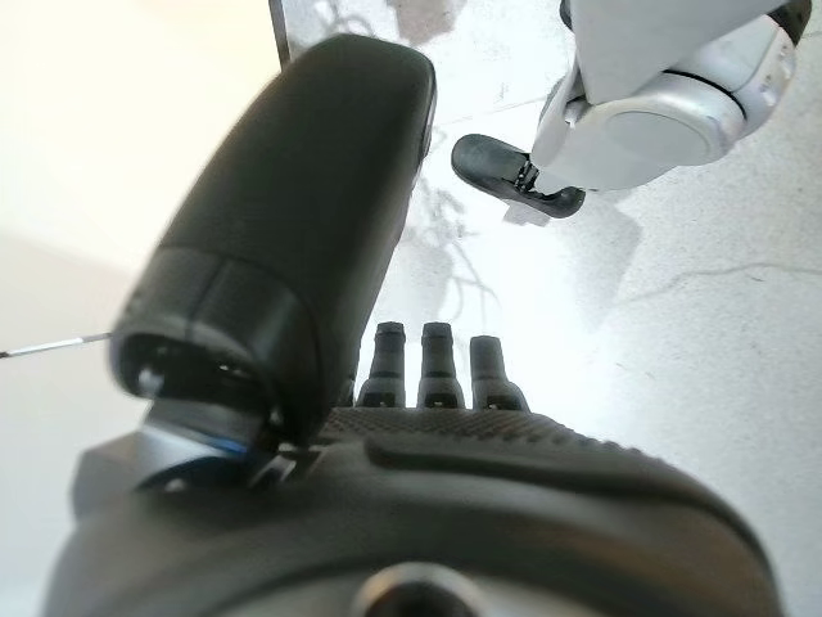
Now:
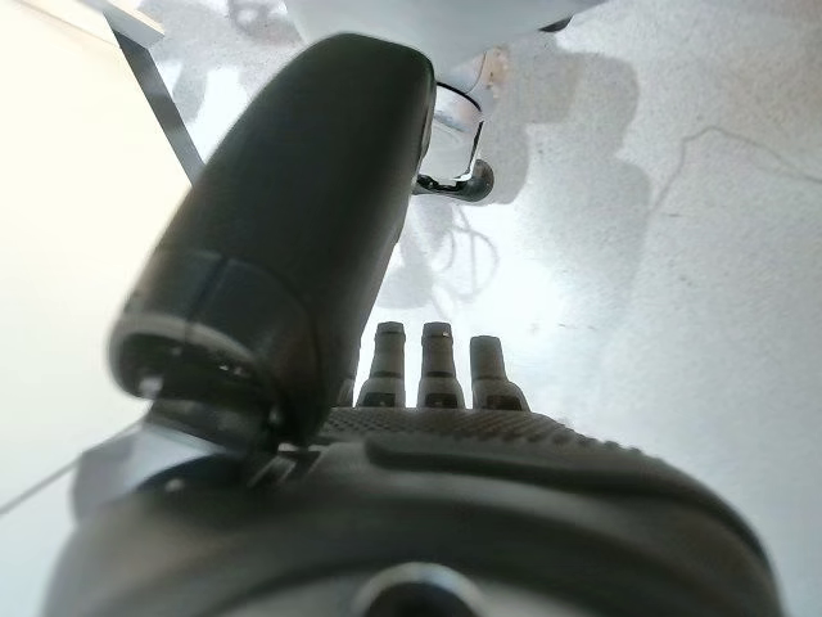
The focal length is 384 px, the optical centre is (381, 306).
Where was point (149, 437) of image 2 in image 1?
on the gripper
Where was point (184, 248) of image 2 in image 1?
on the gripper
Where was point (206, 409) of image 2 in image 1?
on the gripper
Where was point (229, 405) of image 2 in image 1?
on the gripper
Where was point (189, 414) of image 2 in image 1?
on the gripper
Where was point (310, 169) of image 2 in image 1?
on the gripper
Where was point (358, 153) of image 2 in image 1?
on the gripper
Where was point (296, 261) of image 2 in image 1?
on the gripper
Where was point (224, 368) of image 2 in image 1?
on the gripper
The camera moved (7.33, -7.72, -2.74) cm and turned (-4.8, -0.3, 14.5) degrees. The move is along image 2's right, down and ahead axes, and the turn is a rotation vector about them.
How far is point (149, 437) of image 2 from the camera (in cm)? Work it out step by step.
In image 1: it moves with the camera, so can't triangulate
Depth: about 5.8 cm
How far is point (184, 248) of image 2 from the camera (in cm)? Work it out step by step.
In image 1: it moves with the camera, so can't triangulate
Depth: about 5.1 cm
